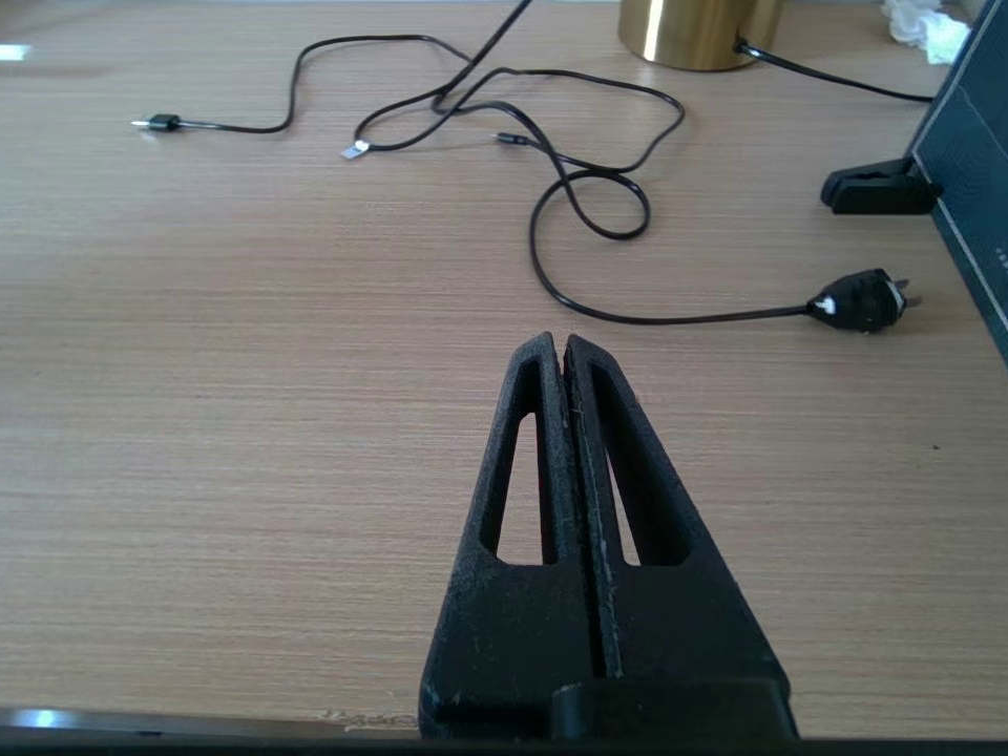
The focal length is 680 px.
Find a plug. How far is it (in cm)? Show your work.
Pixel: (862, 302)
Edges: (848, 275), (874, 332)
Apparent size = sqrt((874 - 848)^2 + (332 - 275)^2) = 63 px
True size ≈ 3.2 cm
Distance = focal length * true size / apparent size = 680 * 3.2 / 63 = 34.5 cm
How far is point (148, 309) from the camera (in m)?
0.362
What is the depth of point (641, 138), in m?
0.445
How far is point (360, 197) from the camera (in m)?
0.414
